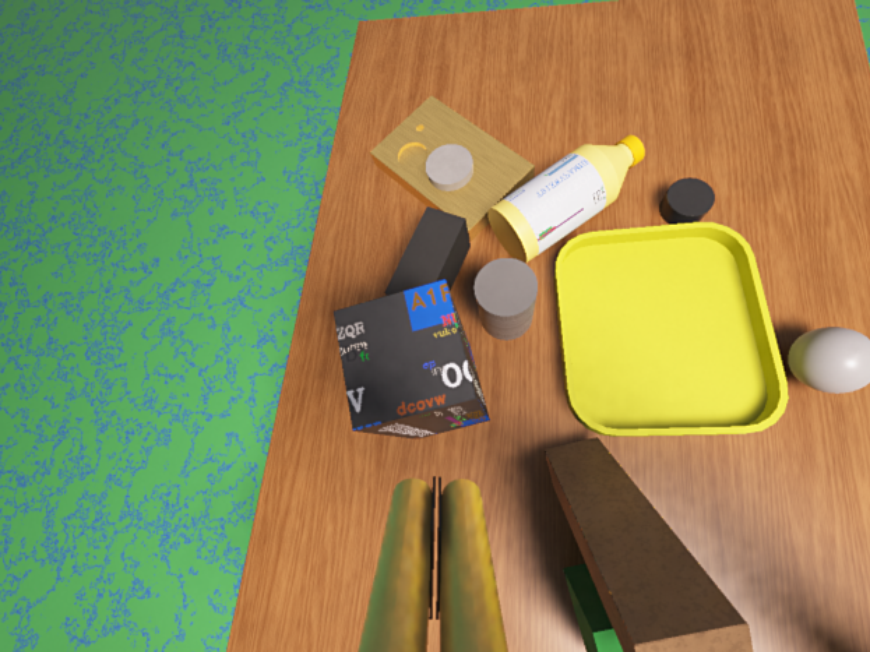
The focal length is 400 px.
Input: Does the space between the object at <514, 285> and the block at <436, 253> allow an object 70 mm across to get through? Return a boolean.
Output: False
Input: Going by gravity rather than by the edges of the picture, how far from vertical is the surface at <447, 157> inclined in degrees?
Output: 90
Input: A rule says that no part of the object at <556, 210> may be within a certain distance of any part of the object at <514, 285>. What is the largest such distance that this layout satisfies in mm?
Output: 24
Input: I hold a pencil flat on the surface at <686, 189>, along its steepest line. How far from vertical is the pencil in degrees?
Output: 90
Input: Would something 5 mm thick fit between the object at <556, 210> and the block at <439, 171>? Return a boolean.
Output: True
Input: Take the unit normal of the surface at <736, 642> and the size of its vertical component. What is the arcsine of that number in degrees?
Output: 63
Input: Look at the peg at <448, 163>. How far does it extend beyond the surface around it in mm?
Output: 12
